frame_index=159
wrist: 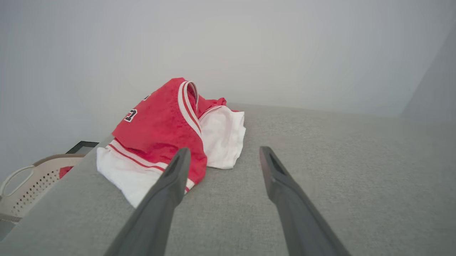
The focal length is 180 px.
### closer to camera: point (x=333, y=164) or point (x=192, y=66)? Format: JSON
{"estimate": "point (x=333, y=164)"}

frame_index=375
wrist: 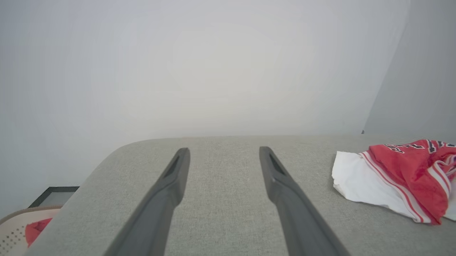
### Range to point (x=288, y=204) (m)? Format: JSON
{"estimate_m": 0.067}

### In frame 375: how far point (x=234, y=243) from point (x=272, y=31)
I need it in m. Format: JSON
{"estimate_m": 0.540}

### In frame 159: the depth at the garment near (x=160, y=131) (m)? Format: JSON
{"estimate_m": 0.239}

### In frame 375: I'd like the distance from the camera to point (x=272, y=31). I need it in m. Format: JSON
{"estimate_m": 0.520}

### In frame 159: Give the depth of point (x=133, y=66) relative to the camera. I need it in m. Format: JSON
{"estimate_m": 0.570}

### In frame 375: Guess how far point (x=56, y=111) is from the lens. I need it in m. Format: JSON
{"estimate_m": 0.528}

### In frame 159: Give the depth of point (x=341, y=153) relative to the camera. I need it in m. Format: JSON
{"estimate_m": 0.274}

